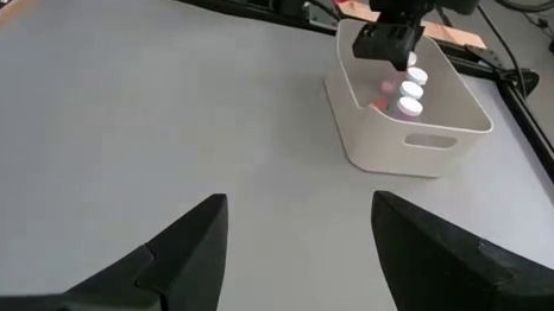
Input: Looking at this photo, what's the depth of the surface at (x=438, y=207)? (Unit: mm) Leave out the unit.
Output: 410
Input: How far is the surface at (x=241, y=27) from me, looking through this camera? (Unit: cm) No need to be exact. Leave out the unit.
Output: 57
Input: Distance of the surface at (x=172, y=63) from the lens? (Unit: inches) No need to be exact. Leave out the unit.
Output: 18
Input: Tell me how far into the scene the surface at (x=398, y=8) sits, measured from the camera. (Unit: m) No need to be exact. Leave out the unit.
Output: 0.40
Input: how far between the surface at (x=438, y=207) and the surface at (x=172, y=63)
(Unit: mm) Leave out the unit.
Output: 346
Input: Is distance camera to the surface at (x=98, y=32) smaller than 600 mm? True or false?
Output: true
